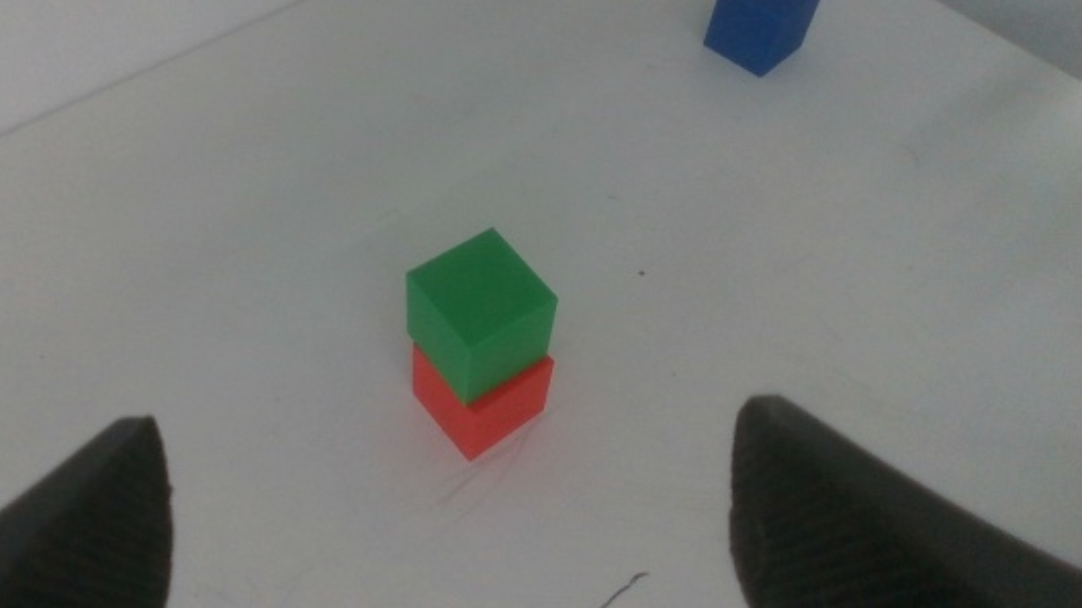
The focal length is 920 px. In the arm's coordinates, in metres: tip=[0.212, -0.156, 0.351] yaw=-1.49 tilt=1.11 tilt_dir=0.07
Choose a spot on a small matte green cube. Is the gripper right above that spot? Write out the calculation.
Small matte green cube: at (483, 306)
Going straight down, the gripper lands: below the picture
Error right in the picture: about 0.019 m
Error up in the picture: about 0.191 m
Picture right, in the arm's axes = (cos(yaw), sin(yaw)) = (cos(-1.49), sin(-1.49)) = (0.081, -0.997)
Picture up, in the arm's axes = (-sin(yaw), cos(yaw)) = (0.997, 0.081)
Move = error right * picture right + error up * picture up = 0.019 * (0.081, -0.997) + 0.191 * (0.997, 0.081) = (0.192, -0.003) m
Target = tip + move = (0.212, -0.156) + (0.192, -0.003) = (0.404, -0.159) m
Distance to move = sqrt(0.192^2 + (-0.003)^2) = 0.192 m
Lined up (within 0.02 m)? 0.192 >= 0.02, so no
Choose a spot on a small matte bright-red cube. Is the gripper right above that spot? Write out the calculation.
Small matte bright-red cube: at (483, 406)
Going straight down, the gripper lands: below the picture
Error right in the picture: about 0.019 m
Error up in the picture: about 0.176 m
Picture right, in the arm's axes = (cos(yaw), sin(yaw)) = (cos(-1.49), sin(-1.49)) = (0.081, -0.997)
Picture up, in the arm's axes = (-sin(yaw), cos(yaw)) = (0.997, 0.081)
Move = error right * picture right + error up * picture up = 0.019 * (0.081, -0.997) + 0.176 * (0.997, 0.081) = (0.177, -0.005) m
Target = tip + move = (0.212, -0.156) + (0.177, -0.005) = (0.389, -0.161) m
Distance to move = sqrt(0.177^2 + (-0.005)^2) = 0.177 m
Lined up (within 0.02 m)? 0.177 >= 0.02, so no
